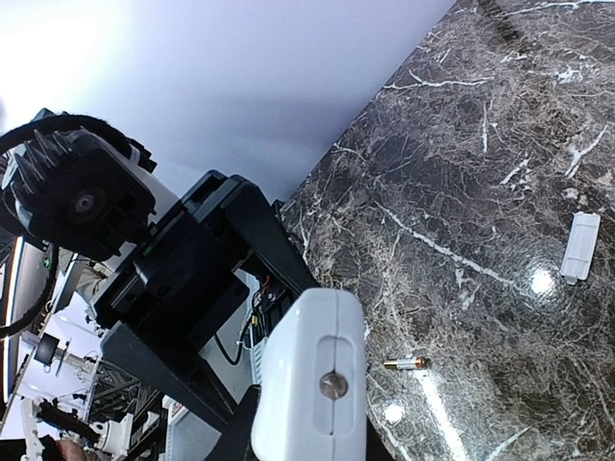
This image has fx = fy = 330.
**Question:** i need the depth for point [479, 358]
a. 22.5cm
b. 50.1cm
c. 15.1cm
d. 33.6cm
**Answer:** a. 22.5cm

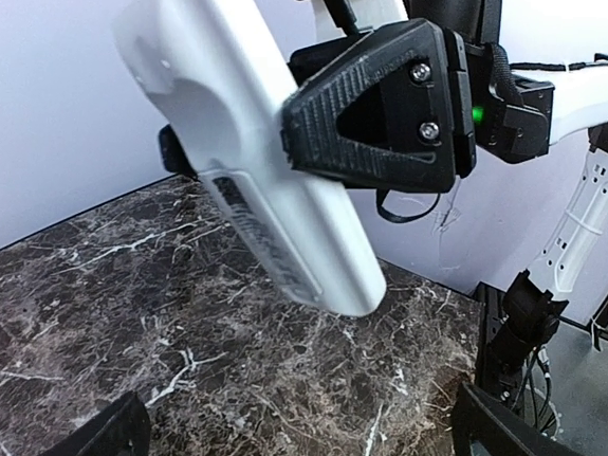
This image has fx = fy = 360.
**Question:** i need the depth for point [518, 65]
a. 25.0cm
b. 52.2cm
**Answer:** a. 25.0cm

